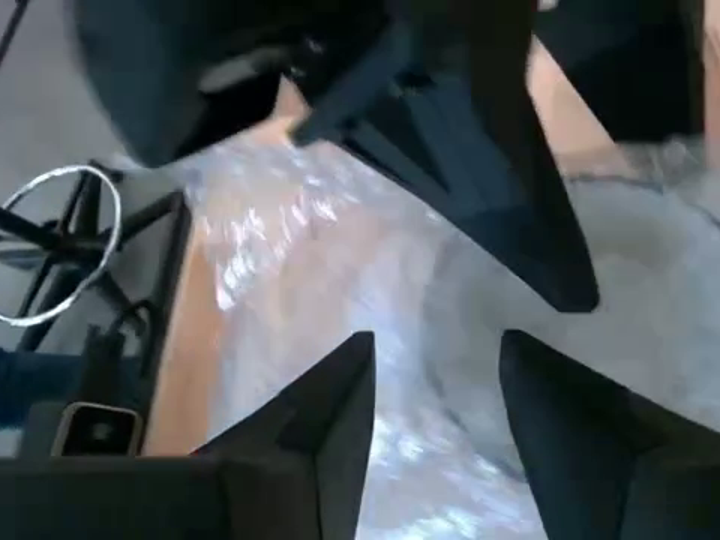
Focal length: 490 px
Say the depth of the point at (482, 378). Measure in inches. Approximately 8.7 inches.
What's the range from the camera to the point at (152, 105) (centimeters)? I'd estimate 8.2 centimeters.
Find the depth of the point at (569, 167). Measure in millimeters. Approximately 253 millimeters.
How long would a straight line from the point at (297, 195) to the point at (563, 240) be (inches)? About 8.6 inches.
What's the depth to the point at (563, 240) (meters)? I'd estimate 0.105 meters.
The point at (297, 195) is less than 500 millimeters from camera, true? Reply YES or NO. YES.
